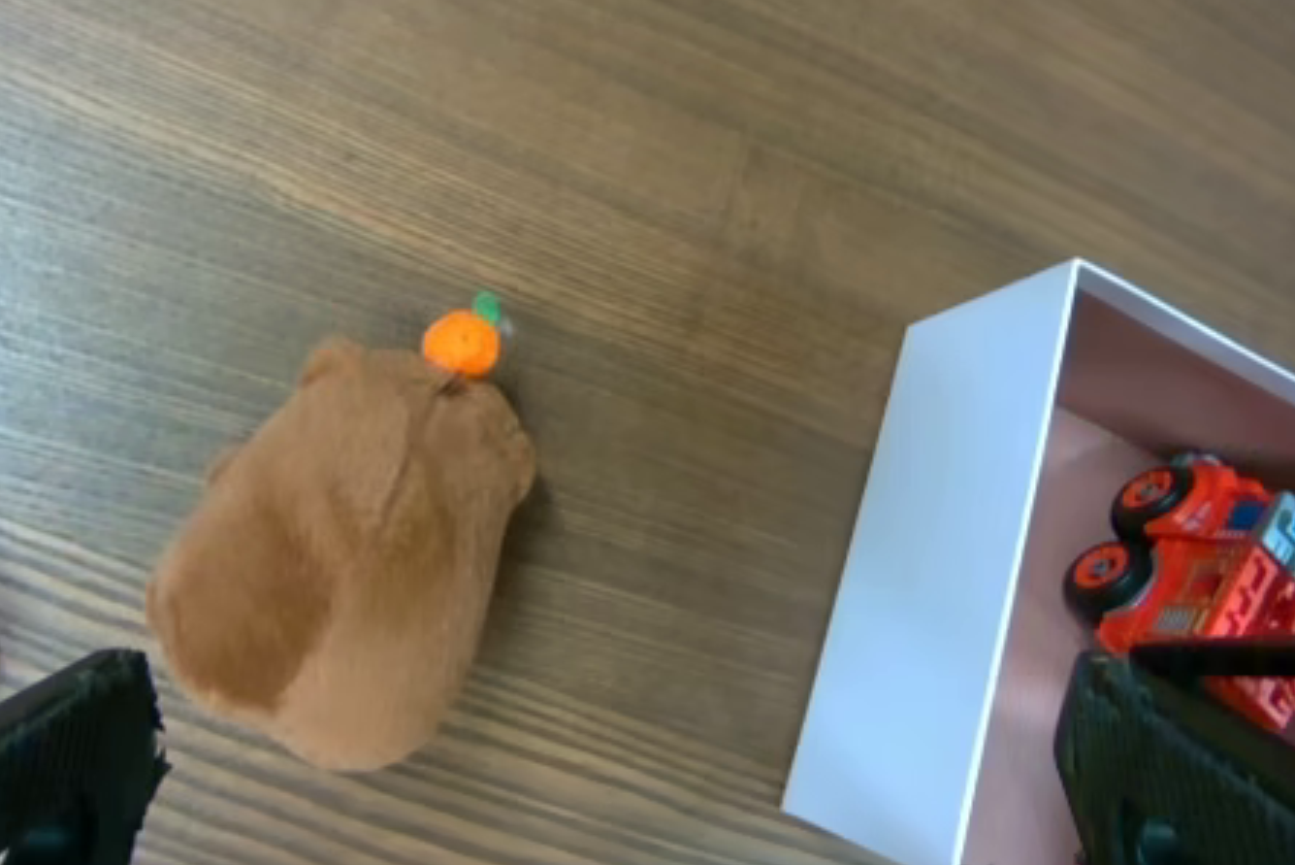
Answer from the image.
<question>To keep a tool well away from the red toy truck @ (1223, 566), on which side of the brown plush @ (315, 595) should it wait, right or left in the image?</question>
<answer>left</answer>
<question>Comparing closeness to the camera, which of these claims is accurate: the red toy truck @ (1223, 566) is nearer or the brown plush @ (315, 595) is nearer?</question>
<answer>the brown plush is nearer</answer>
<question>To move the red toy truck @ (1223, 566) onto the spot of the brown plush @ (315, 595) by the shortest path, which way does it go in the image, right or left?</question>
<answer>left</answer>
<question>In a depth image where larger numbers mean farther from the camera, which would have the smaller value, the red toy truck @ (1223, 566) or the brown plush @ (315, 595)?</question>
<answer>the brown plush</answer>
